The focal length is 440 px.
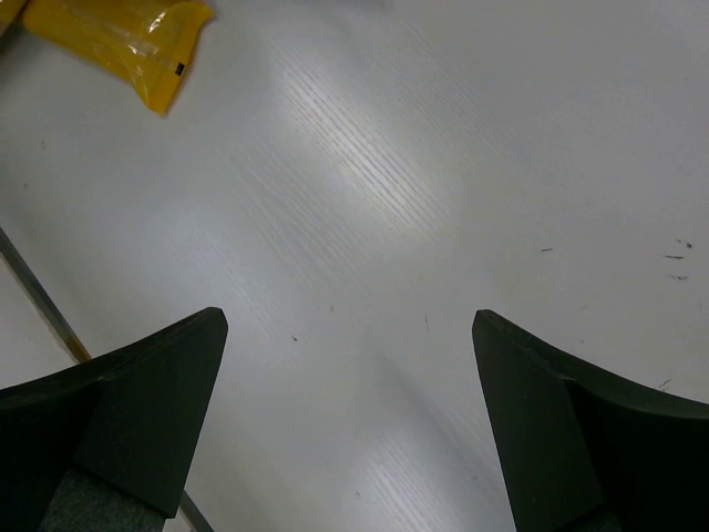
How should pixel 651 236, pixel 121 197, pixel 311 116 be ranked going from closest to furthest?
1. pixel 651 236
2. pixel 311 116
3. pixel 121 197

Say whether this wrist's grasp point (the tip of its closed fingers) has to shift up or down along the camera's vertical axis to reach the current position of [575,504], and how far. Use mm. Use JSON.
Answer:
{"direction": "down", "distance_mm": 25}

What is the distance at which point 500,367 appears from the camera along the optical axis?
0.393 ft

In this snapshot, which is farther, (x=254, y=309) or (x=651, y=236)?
(x=254, y=309)

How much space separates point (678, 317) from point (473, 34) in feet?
0.79

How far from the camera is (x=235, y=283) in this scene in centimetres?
34.8

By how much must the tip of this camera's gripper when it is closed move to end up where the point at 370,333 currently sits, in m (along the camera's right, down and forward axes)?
(0.010, 0.033, 0.176)

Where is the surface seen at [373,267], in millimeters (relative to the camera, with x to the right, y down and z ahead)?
(7, 4, 325)

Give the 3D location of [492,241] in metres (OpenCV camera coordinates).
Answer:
(0.091, -0.015, 0.308)

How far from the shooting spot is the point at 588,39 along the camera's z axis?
11.73 inches

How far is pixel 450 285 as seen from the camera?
1.029 feet

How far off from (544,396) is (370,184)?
25.4cm

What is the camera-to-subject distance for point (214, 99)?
13.97 inches

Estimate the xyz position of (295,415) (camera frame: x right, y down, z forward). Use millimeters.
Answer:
(-54, 118, 335)

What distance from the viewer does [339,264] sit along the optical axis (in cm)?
33.0

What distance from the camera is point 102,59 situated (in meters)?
0.35

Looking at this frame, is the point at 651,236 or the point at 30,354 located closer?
the point at 651,236

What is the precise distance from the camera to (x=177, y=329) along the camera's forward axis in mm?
118

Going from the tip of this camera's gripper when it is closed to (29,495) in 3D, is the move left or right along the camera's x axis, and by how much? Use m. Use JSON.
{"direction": "left", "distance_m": 0.046}

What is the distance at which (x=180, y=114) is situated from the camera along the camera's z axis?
1.184ft

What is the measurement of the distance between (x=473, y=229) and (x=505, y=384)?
0.21 m

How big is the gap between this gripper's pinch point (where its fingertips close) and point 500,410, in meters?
0.06

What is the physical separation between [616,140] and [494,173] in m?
0.08

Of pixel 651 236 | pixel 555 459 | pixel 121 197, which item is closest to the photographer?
pixel 555 459

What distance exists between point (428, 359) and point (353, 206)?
12.6 cm

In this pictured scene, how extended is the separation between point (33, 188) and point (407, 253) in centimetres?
34.4

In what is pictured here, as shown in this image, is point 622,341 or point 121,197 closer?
point 622,341
